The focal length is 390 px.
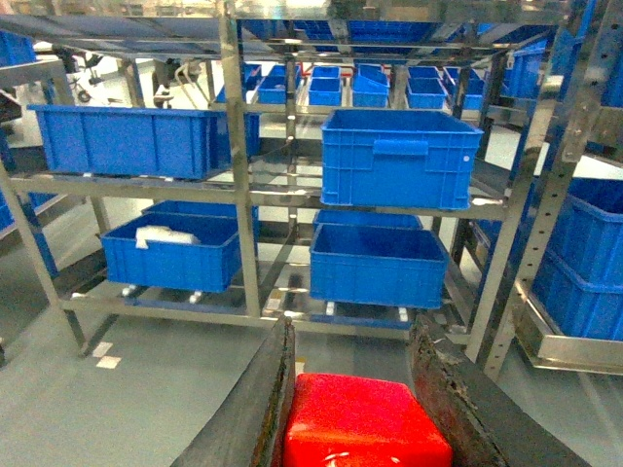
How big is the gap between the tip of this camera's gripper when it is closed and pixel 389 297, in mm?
1180

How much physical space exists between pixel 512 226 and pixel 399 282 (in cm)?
38.7

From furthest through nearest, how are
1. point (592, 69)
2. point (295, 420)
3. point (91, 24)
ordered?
point (91, 24), point (592, 69), point (295, 420)

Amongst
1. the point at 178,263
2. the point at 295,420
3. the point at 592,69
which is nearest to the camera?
the point at 295,420

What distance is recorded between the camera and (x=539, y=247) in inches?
39.57

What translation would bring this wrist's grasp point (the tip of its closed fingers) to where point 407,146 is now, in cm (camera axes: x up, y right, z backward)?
(21.5, 17.2, -67.5)

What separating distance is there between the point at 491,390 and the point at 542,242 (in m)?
1.076

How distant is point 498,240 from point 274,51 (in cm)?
87.6

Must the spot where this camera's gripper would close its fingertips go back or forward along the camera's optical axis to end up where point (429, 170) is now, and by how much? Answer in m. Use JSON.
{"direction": "forward", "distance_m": 0.707}

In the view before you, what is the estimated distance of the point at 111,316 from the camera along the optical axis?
158.9 cm

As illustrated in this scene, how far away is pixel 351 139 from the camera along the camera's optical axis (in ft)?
2.594

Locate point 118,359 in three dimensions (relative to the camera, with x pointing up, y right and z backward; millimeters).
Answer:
(-419, -711, -1402)

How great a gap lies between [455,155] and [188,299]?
980 mm

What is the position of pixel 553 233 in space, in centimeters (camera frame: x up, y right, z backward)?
(2.6, 66.9, -109.7)

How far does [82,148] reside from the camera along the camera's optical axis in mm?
1048

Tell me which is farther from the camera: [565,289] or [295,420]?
[565,289]

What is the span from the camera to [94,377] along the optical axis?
1.332 meters

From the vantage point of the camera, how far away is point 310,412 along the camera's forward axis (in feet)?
0.260

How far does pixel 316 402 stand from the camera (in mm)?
82

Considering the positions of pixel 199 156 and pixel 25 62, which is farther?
pixel 25 62

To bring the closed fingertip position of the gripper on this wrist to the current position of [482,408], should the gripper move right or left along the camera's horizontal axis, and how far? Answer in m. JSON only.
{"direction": "right", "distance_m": 0.019}

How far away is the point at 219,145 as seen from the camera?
3.666ft

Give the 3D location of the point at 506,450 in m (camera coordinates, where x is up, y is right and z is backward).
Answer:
(-0.033, 0.030, -0.062)

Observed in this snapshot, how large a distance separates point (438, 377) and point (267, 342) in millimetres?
37

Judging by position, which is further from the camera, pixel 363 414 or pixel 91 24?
pixel 91 24

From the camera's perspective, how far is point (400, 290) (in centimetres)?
123.4

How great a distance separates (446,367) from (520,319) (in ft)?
3.955
